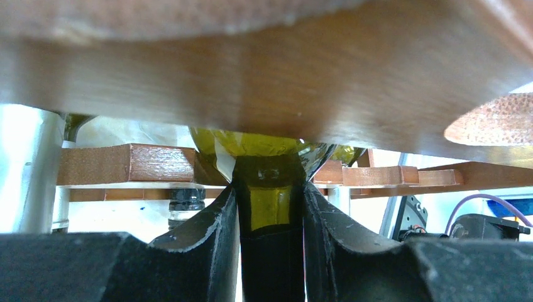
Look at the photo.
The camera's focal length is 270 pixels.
The camera sees the green wine bottle @ 267,163 at a depth of 4.4 in.
